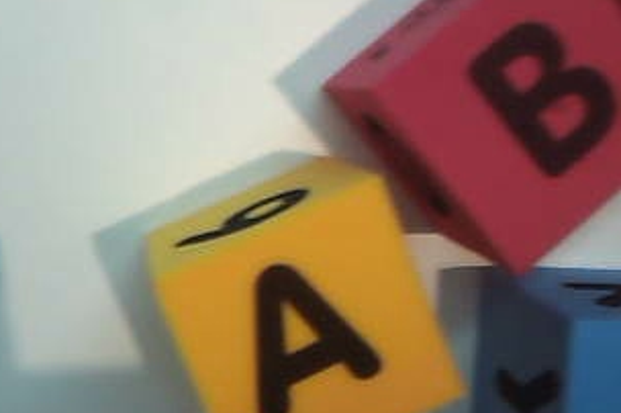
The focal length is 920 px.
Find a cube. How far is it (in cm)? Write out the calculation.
Pixel: (293, 297)
Endpoints: (188, 369), (414, 269)
Apparent span = sqrt((414 - 188)^2 + (369 - 269)^2) = 247 px
True span ≈ 4.9 cm
Distance from the camera = focal length * true span / apparent span = 920 * 4.9 / 247 = 18.3 cm
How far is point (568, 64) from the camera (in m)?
0.189
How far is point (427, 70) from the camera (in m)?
0.185
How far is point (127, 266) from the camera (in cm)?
23.0
